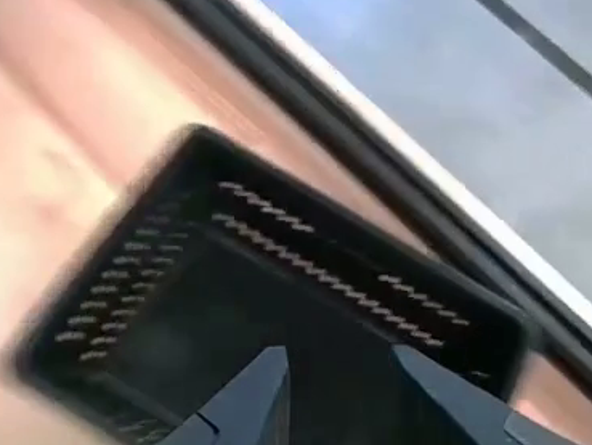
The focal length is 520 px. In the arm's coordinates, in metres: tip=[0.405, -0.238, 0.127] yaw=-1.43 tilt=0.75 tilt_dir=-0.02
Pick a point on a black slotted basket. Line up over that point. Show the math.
Black slotted basket: at (233, 269)
Going straight down, the gripper lands at: (274, 430)
Gap right in the image ≈ -0.021 m
Gap up in the image ≈ 0.075 m
Image right, in the arm's axes = (cos(yaw), sin(yaw)) = (cos(-1.43), sin(-1.43)) = (0.140, -0.990)
Image up, in the arm's axes = (-sin(yaw), cos(yaw)) = (0.990, 0.140)
Move = gap right × image right + gap up × image up = -0.021 × (0.140, -0.990) + 0.075 × (0.990, 0.140) = (0.071, 0.031) m
Goal = tip + move = (0.405, -0.238) + (0.071, 0.031) = (0.476, -0.207) m
Distance to move = √(0.071² + 0.031²) = 0.077 m
Already lined up (within 0.02 m)? 0.077 ≥ 0.02, so no
